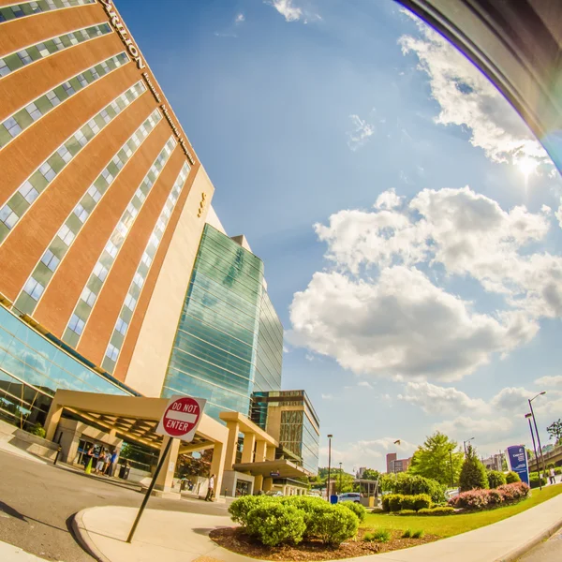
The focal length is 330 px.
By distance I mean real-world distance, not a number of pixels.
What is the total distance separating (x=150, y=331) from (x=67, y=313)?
12614 mm

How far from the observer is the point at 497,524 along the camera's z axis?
12.2 meters

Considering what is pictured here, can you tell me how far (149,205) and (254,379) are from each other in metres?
36.7

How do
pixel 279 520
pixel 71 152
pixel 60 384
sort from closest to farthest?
pixel 279 520
pixel 60 384
pixel 71 152

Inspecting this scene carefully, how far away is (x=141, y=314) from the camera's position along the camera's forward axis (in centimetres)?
4034

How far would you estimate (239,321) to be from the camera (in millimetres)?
60438

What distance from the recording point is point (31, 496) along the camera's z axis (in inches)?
293

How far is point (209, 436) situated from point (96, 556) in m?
21.5

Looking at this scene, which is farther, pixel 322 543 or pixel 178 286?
pixel 178 286

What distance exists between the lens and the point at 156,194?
152 ft

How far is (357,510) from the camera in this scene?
1357cm

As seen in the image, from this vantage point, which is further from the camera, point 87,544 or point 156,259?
point 156,259

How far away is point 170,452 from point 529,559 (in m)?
20.8

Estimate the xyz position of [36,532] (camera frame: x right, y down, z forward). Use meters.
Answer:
(-3.97, 4.08, 5.40)

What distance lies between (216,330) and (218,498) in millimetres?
32185

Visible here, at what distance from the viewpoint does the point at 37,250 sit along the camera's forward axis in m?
27.8

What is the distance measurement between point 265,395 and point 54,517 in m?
69.9

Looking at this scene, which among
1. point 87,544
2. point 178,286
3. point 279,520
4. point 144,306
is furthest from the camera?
point 178,286

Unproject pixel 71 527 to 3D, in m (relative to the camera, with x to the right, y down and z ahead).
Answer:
(-3.89, 4.58, 6.19)

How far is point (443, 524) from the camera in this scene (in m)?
13.8

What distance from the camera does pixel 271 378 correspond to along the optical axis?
79.8m

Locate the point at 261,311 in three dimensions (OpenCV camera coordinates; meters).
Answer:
(-4.21, 6.68, 73.12)

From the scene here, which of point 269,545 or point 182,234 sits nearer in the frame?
point 269,545
